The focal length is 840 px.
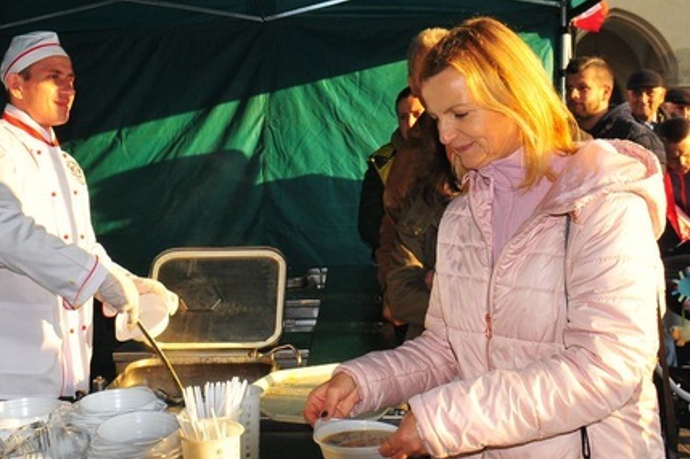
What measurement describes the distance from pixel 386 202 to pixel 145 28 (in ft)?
10.6

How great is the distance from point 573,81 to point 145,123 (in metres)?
3.16

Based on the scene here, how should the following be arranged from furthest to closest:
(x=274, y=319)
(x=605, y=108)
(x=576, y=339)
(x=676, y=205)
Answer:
(x=676, y=205) → (x=605, y=108) → (x=274, y=319) → (x=576, y=339)

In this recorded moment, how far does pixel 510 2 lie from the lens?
5967mm

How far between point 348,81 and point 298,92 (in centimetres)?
37

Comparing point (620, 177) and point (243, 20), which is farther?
point (243, 20)

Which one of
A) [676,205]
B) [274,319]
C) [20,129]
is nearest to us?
[20,129]

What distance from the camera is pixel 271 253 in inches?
139

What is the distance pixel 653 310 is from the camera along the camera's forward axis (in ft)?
5.24

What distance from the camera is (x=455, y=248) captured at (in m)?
1.80

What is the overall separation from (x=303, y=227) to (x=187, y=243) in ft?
2.86

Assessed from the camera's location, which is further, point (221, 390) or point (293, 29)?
point (293, 29)

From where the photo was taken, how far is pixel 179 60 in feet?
20.1

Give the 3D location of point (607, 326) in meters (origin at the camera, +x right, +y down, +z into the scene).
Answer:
(0.44, 0.16, 1.52)

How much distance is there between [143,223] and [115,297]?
3849mm

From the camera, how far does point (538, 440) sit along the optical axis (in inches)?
64.8

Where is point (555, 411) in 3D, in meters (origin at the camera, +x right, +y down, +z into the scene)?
(0.36, 0.31, 1.51)

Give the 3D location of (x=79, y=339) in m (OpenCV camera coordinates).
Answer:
(-0.91, 0.38, 2.84)

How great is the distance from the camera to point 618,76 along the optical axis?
3171 cm

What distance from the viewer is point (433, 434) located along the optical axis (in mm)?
1500

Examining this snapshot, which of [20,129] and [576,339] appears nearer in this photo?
[576,339]

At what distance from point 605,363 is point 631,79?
4.34m

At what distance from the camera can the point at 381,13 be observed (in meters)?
6.08
